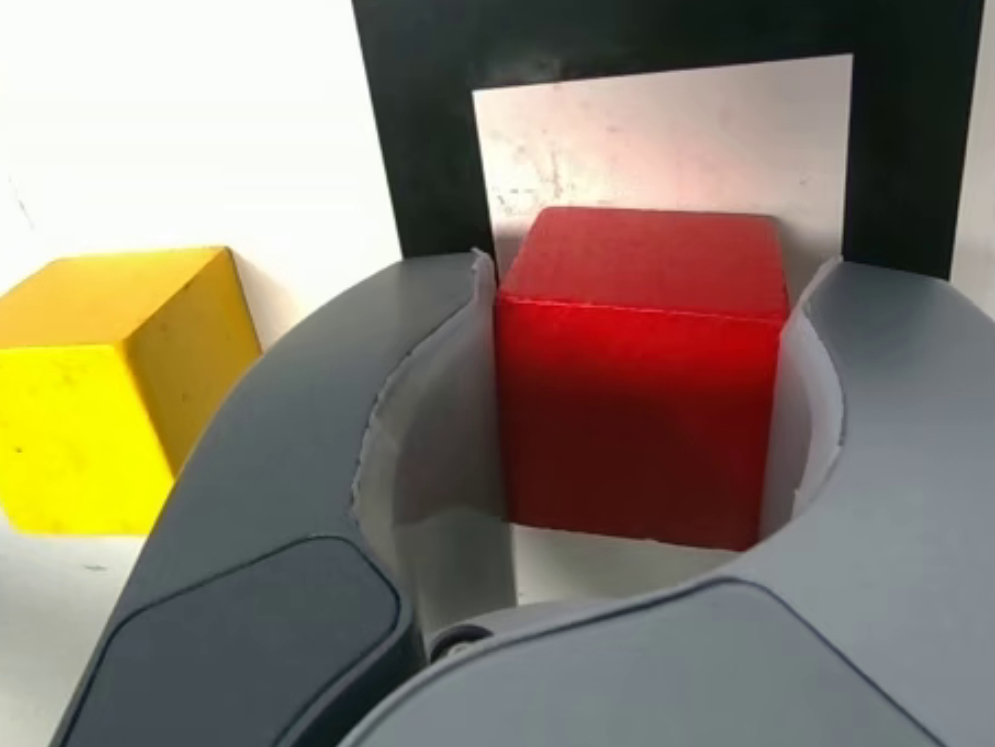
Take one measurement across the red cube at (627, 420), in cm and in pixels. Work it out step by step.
Real size ~ 5.3 cm
Endpoints: (614, 535), (653, 213)
Size in pixels = sqrt((653 - 614)**2 + (535 - 213)**2) = 324 px
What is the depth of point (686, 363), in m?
0.113
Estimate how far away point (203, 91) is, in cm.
15.4
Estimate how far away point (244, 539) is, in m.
0.077
